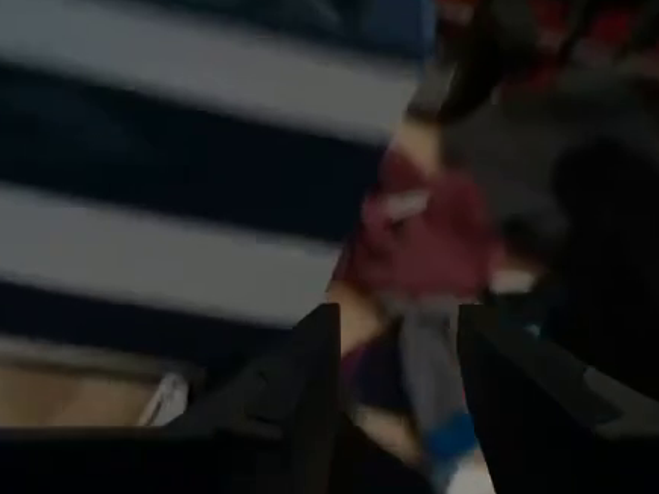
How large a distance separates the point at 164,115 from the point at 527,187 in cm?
42.3

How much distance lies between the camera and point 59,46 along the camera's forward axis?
16.4cm

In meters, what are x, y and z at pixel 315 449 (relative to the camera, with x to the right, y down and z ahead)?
(-0.002, 0.032, 0.077)

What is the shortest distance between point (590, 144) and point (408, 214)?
22.5 centimetres

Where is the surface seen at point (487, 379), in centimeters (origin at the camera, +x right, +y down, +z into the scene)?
(2.8, 2.4, 8.7)

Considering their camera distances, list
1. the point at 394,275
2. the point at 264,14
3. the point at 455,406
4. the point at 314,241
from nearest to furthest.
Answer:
the point at 264,14
the point at 314,241
the point at 455,406
the point at 394,275

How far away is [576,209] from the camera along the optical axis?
0.484 m

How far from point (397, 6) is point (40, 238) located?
0.643 feet

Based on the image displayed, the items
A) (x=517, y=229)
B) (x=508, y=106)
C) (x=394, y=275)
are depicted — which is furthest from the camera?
(x=508, y=106)

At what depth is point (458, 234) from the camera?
0.469m

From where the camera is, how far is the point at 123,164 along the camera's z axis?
200mm

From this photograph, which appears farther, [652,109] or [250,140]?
[652,109]

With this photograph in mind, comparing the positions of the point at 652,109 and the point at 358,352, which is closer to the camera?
the point at 358,352

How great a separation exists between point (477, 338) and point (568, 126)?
0.535 meters

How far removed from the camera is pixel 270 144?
183mm

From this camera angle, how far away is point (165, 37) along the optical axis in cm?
15.6

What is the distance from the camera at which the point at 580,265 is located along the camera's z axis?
1.508ft

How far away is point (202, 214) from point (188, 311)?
8.2cm

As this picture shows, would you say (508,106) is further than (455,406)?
Yes

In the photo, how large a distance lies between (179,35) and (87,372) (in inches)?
10.21

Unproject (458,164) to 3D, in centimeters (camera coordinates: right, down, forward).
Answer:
(14.6, -9.3, 54.7)

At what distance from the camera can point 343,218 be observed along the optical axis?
0.211 m

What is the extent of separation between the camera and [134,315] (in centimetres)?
28.5
